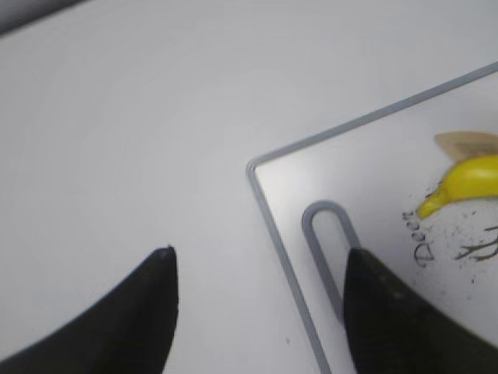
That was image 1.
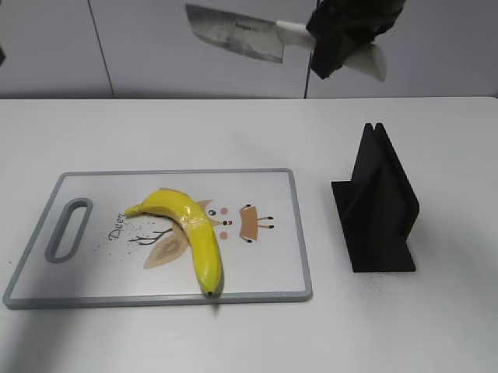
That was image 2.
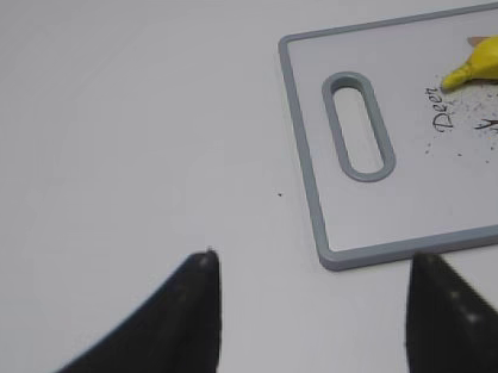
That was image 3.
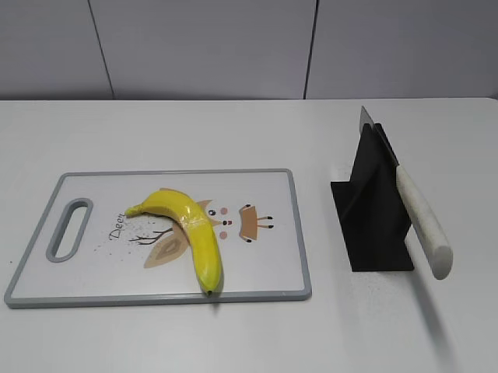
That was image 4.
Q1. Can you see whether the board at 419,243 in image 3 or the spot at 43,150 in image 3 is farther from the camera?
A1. the spot at 43,150 in image 3

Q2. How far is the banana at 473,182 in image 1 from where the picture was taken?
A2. ~12.4 in

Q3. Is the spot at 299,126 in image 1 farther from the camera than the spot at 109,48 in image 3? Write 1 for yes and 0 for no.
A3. 0

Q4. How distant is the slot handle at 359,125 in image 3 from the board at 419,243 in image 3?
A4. ~4.4 in

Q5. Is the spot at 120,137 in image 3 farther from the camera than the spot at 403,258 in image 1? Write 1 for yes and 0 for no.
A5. 1

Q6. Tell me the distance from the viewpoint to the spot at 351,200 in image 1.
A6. ~14.1 in

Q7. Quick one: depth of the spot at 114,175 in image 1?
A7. ~16.1 in

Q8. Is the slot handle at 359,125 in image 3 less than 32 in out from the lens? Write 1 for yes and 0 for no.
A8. 1

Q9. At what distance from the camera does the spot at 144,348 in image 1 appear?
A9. ~3.6 in

